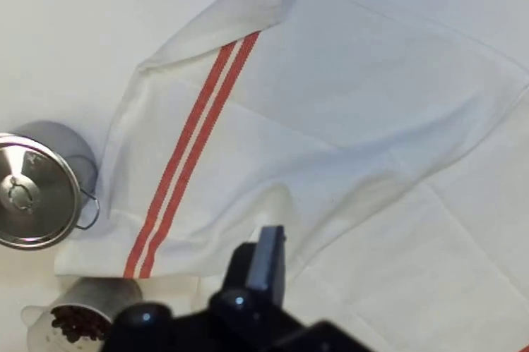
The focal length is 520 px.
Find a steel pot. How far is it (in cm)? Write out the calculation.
Pixel: (25, 169)
Endpoints: (9, 132), (37, 248)
Size in the image = sqrt((37 - 9)^2 + (248 - 132)^2) = 119 px
Actual size ≈ 10.1 cm
Distance from the camera = focal length * actual size / size in the image = 520 * 10.1 / 119 = 44.1 cm
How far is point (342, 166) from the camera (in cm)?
49.9
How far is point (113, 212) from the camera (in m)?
0.499
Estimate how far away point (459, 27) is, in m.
0.473
